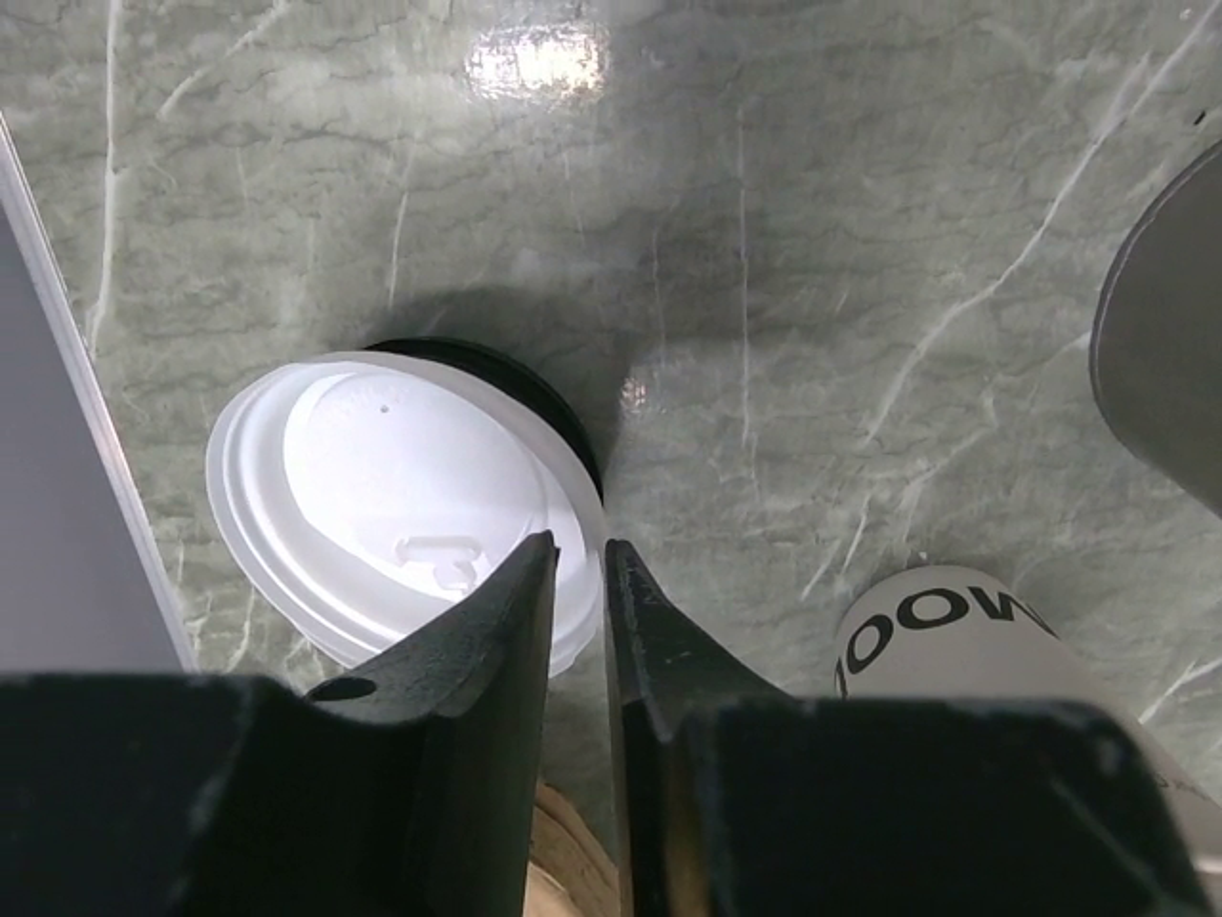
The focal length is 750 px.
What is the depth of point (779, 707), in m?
0.03
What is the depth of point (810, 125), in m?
0.18
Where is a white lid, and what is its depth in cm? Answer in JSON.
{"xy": [379, 478], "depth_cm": 17.5}
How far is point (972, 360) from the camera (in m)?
0.20
